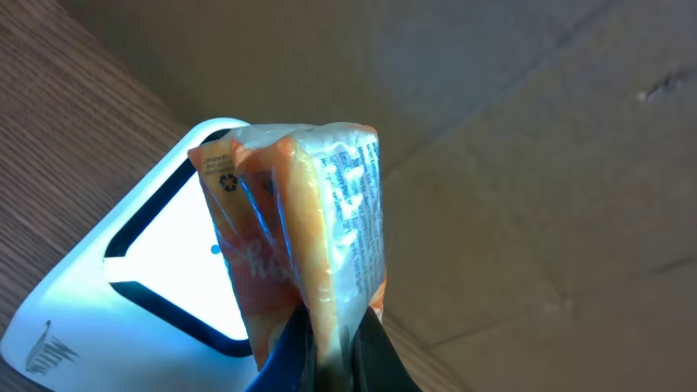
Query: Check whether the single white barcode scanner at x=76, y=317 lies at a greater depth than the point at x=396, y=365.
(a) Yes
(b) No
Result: a
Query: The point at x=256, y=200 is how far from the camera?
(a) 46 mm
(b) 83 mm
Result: b
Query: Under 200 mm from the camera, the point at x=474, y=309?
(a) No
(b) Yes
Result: a
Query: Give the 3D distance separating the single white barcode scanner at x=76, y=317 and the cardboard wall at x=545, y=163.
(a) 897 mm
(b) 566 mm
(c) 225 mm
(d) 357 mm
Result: c
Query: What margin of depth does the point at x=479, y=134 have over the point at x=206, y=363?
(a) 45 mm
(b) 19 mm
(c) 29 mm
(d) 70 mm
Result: d
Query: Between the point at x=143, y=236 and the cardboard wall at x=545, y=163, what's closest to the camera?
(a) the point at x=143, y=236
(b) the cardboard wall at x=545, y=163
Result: a
